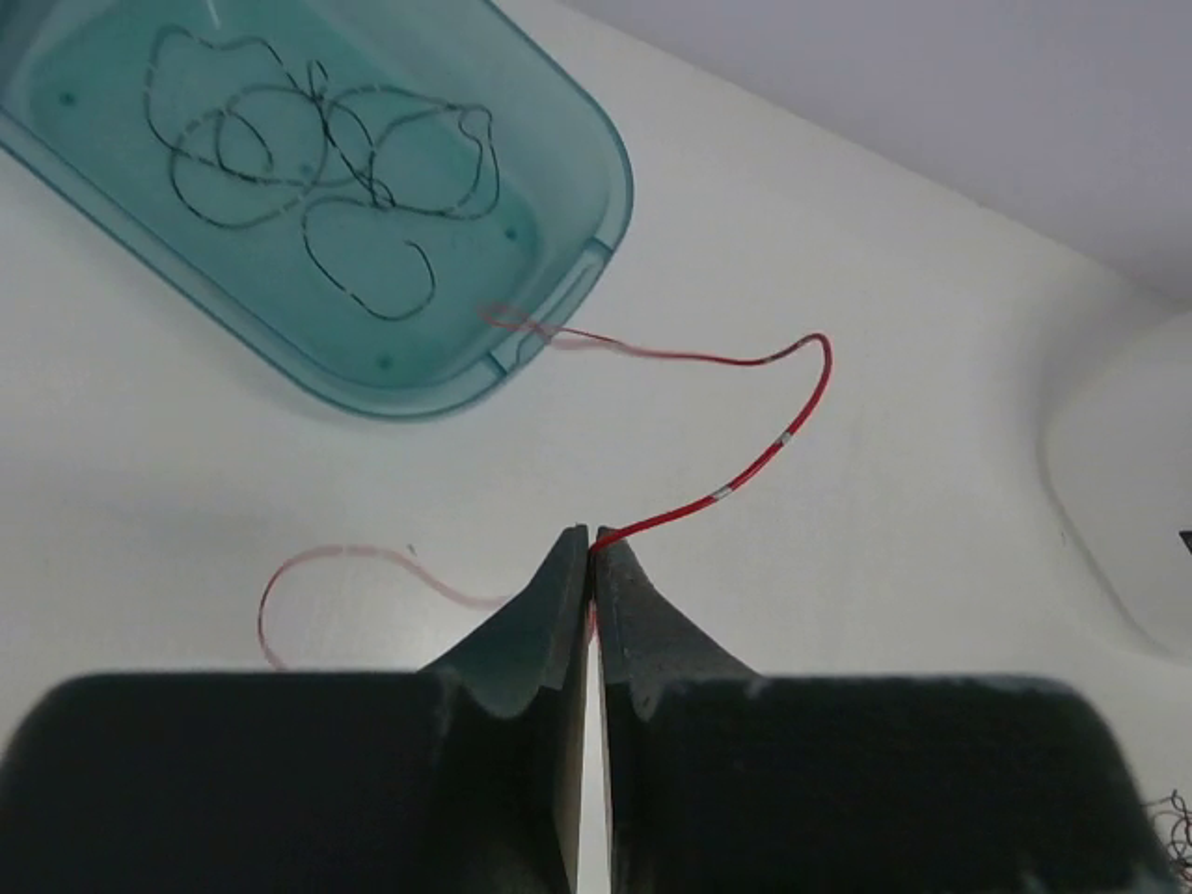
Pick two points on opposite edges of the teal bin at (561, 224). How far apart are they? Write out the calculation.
Actual span: about 29.1 cm
Edges: (79, 209), (630, 209)
Span in pixels = 630 - 79 = 551 px
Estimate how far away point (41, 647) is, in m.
0.377
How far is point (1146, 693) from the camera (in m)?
0.581
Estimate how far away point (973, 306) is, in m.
0.608
